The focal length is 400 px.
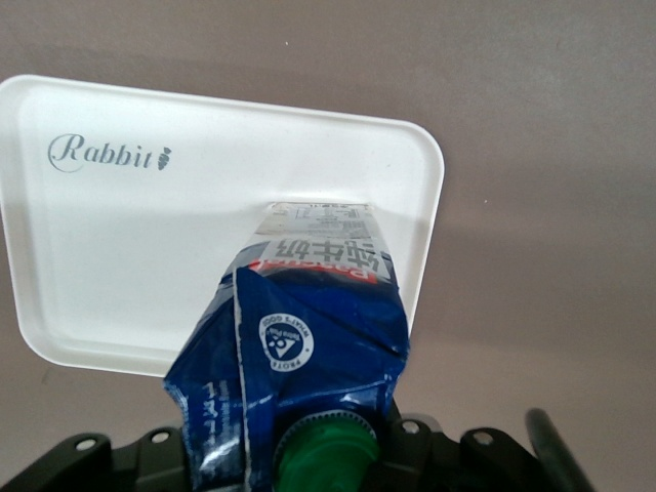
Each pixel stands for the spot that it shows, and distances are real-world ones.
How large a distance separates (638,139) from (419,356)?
0.729ft

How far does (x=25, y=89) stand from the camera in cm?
26.0

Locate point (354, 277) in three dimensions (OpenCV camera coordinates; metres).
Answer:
(0.008, 0.010, 0.136)

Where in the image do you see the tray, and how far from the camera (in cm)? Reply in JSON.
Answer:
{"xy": [123, 256], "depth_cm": 29.9}

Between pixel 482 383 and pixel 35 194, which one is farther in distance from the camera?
pixel 482 383

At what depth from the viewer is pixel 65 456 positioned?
0.10 metres

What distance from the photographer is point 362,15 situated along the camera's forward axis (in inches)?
9.80

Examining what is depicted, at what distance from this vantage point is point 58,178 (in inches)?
11.03

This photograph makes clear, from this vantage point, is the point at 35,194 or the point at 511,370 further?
the point at 511,370

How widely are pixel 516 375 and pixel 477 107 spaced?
222 mm

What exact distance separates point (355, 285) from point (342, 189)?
15.9 centimetres

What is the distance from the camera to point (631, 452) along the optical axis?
0.36m

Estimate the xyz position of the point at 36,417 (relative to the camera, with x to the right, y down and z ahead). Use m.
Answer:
(-0.265, 0.153, 0.354)

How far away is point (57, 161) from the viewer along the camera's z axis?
0.28 m

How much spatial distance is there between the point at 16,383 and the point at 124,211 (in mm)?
198

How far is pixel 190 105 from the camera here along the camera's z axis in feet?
0.86

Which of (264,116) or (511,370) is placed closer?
(264,116)

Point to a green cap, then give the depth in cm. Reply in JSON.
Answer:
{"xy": [323, 456], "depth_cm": 9.4}

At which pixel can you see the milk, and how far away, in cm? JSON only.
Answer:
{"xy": [301, 327], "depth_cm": 11.3}

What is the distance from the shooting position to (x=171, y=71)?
0.855 feet
